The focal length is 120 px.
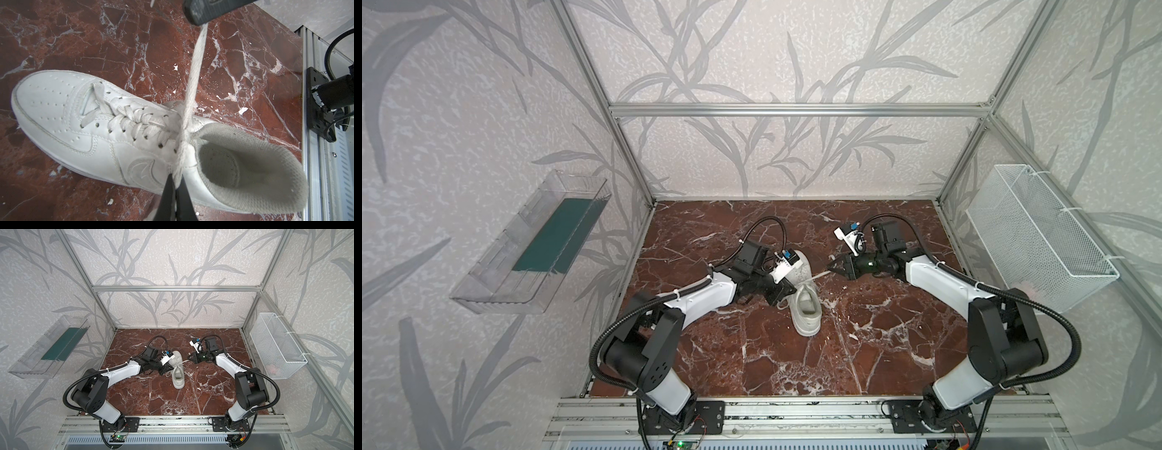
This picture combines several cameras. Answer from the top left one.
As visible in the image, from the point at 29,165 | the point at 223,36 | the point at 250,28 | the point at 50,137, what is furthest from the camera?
the point at 250,28

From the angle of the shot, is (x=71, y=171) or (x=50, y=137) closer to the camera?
(x=50, y=137)

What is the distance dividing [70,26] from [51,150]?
7.86 inches

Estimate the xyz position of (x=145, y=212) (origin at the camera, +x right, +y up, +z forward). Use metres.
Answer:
(-0.039, -0.121, 0.156)

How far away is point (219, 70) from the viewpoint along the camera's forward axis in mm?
274

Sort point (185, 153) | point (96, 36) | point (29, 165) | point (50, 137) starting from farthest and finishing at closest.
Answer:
point (96, 36) > point (29, 165) > point (50, 137) > point (185, 153)

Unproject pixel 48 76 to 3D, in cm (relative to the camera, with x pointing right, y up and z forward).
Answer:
(-13.3, 3.3, 13.0)

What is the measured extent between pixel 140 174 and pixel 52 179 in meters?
0.117

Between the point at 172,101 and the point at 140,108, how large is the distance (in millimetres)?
108

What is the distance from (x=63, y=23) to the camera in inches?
8.29

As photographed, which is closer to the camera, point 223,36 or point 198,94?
point 198,94

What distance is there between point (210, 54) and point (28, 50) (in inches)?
12.26

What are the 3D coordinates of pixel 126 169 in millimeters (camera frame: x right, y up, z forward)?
(-47, -53, 117)

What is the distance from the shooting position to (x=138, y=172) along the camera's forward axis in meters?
0.112

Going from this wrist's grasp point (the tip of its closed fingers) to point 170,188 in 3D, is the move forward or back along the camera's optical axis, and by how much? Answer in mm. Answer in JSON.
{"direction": "back", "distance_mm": 18}

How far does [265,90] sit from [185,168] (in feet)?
0.990

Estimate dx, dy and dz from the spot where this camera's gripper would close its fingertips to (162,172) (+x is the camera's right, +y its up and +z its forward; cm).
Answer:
(-1.1, 0.4, 0.5)

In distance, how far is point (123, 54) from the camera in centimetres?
22.3

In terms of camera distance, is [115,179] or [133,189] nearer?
[115,179]

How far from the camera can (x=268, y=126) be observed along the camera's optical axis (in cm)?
25.9

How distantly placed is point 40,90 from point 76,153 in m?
0.068

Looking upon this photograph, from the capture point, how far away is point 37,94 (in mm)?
121

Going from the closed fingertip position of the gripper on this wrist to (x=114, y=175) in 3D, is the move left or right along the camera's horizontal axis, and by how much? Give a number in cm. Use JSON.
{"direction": "left", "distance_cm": 6.1}

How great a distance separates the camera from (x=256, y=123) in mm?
253

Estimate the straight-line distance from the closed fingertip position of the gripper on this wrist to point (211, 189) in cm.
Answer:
3.1

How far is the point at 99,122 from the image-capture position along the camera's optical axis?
114 mm

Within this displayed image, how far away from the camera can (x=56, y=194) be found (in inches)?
5.51
